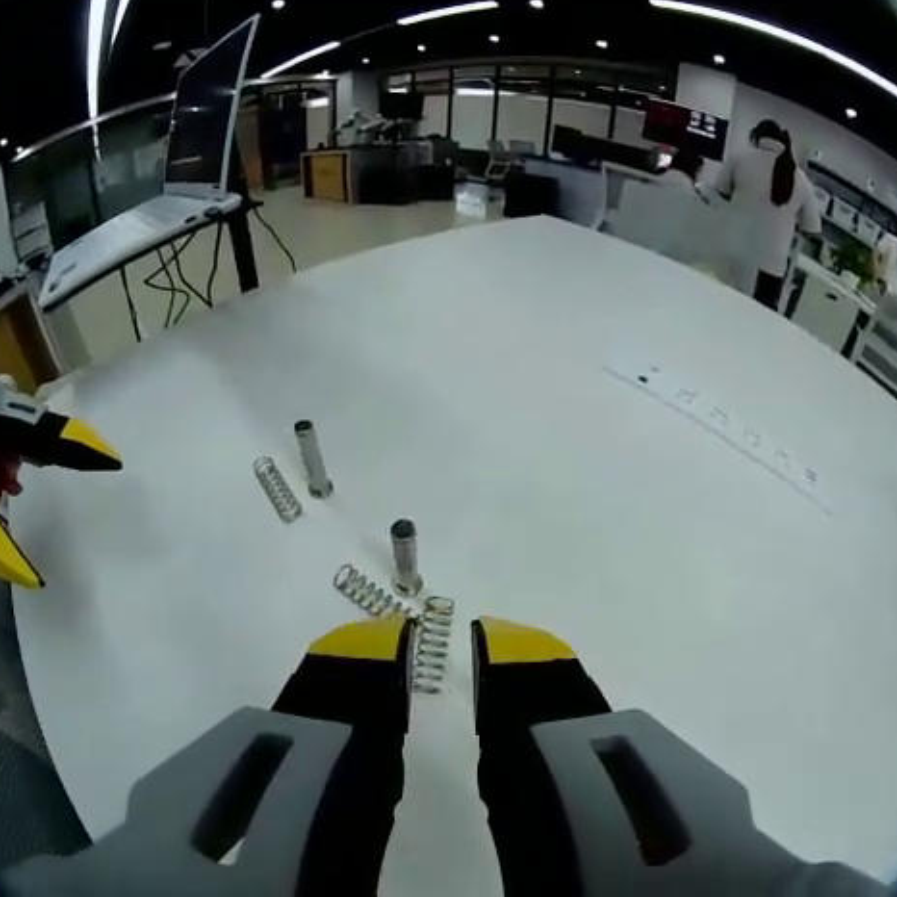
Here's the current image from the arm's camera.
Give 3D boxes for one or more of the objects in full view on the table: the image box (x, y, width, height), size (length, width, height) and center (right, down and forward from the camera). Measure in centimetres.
- metal bolt: [389, 520, 34, 77]; [1.3, 1.0, 5.8]; [-2.0, 5.8, 19.6] cm
- metal bolt: [295, 420, 38, 79]; [1.4, 1.3, 5.7]; [-8.3, 0.8, 24.2] cm

